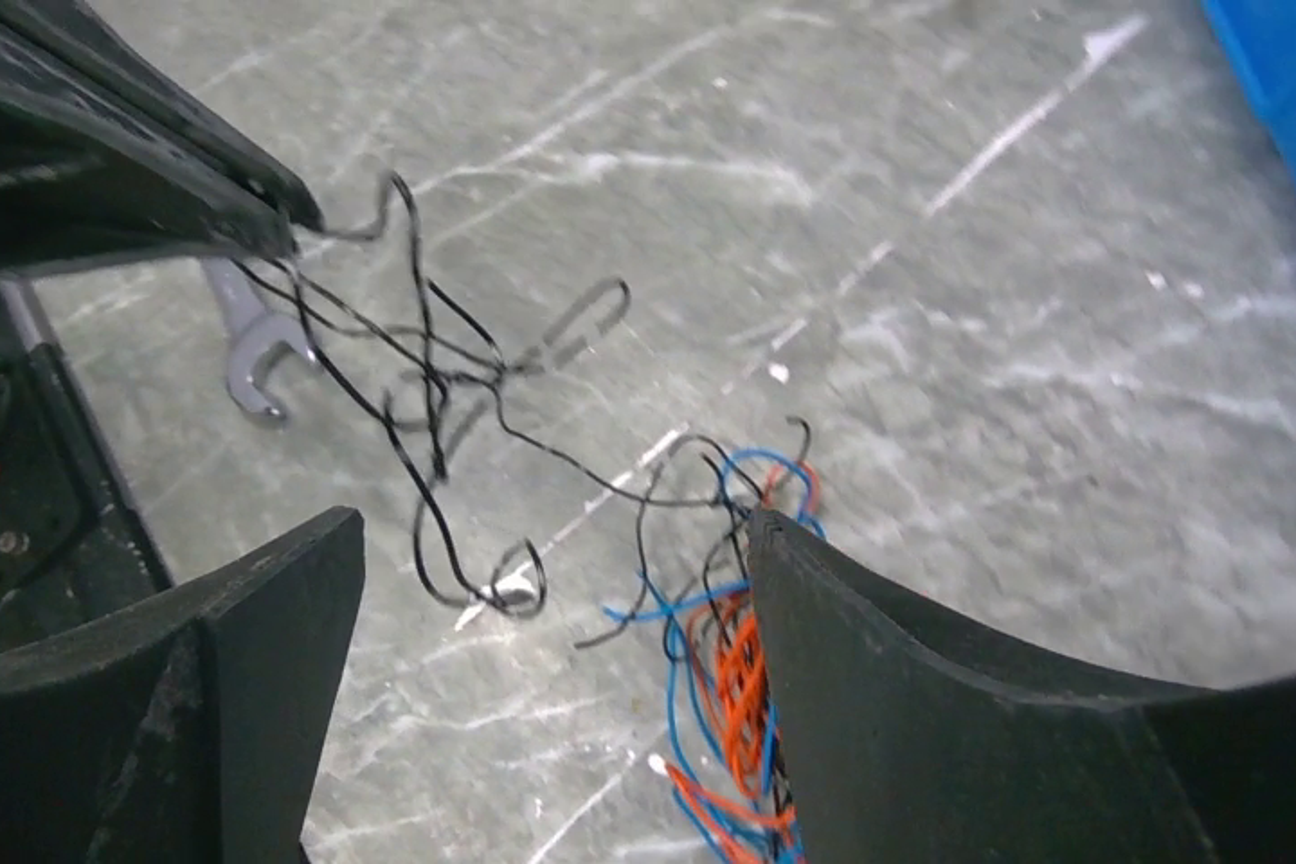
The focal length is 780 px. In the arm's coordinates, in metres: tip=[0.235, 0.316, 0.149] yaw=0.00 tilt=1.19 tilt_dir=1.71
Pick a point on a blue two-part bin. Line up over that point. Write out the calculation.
Blue two-part bin: pixel (1295, 49)
Where the gripper would land: (696, 591)
Offset right in the image ≈ 0.182 m
Offset up in the image ≈ 0.136 m
Image right, in the arm's axes = (cos(yaw), sin(yaw)) = (cos(0.00), sin(0.00)) = (1.000, 0.000)
Image up, in the arm's axes = (-sin(yaw), cos(yaw)) = (0.000, 1.000)
Move = offset right × image right + offset up × image up = 0.182 × (1.000, 0.000) + 0.136 × (0.000, 1.000) = (0.182, 0.136) m
New position = tip + move = (0.235, 0.316) + (0.182, 0.136) = (0.417, 0.452) m
Length of the move = √(0.182² + 0.136²) = 0.227 m
Lined up before moving (within 0.02 m)? 0.227 ≥ 0.02, so no
